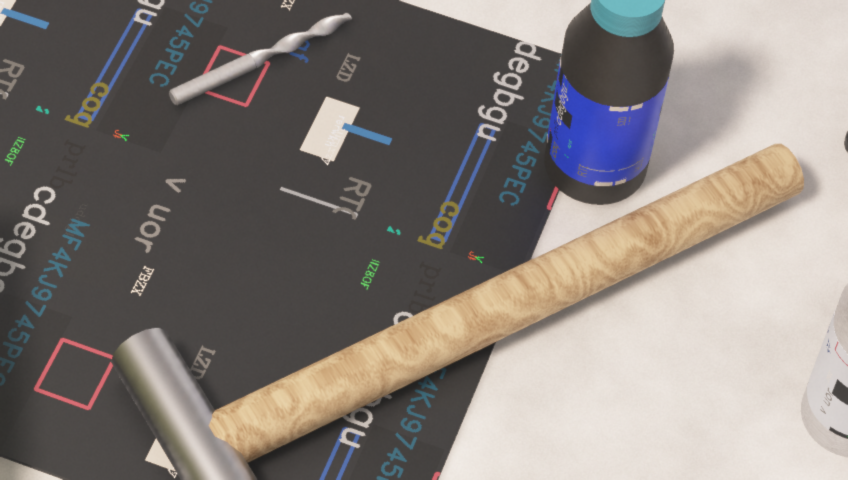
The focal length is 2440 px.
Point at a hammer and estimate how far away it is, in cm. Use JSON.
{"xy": [436, 328], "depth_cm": 101.8}
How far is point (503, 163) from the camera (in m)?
1.10
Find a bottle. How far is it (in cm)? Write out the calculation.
Pixel: (608, 99)
Edge pixels: (555, 89), (661, 108)
Size in the image = √((661 − 555)² + (108 − 89)²) = 108 px
Real size ≈ 4.6 cm
Distance from the camera = focal length × real size / size in the image = 2440 × 4.6 / 108 = 103.9 cm
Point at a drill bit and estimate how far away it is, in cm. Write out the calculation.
Pixel: (252, 60)
Edge pixels: (171, 98), (349, 15)
Size in the image = √((349 − 171)² + (98 − 15)²) = 196 px
Real size ≈ 9.4 cm
Distance from the camera = focal length × real size / size in the image = 2440 × 9.4 / 196 = 117.0 cm
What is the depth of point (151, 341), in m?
1.01
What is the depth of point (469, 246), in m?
1.07
